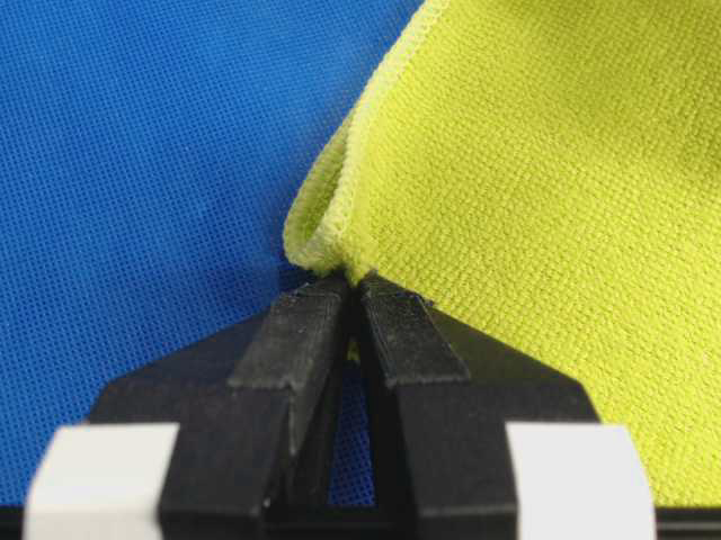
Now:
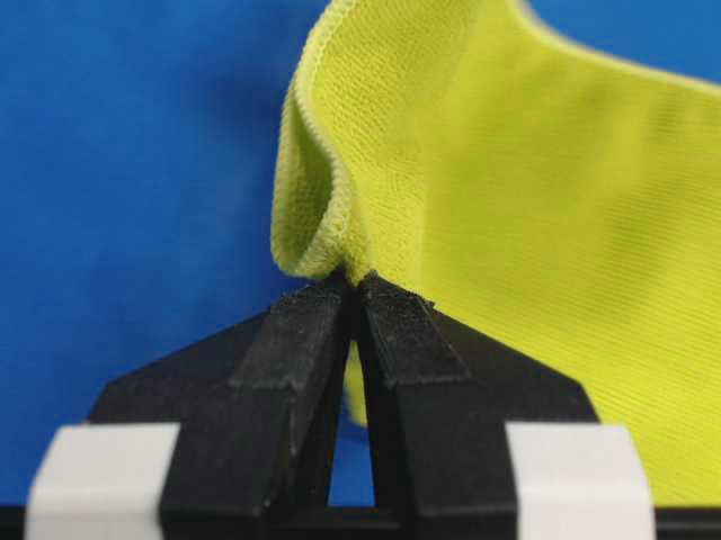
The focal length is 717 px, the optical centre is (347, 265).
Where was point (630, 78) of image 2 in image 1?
out of view
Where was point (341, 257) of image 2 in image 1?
moved
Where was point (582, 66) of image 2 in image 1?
out of view
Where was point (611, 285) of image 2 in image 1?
out of view
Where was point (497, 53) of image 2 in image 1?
out of view
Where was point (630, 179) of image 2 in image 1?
out of view
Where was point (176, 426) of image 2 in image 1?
on the gripper
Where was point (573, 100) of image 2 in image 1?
out of view
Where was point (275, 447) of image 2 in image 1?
on the gripper
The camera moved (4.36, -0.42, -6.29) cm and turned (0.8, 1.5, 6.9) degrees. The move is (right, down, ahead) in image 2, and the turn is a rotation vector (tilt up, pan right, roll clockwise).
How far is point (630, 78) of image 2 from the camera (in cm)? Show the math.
In image 1: out of view, so can't triangulate
Estimated depth: about 23.0 cm
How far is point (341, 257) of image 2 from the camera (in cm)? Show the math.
In image 1: it moved, so can't triangulate
Estimated depth: about 14.4 cm
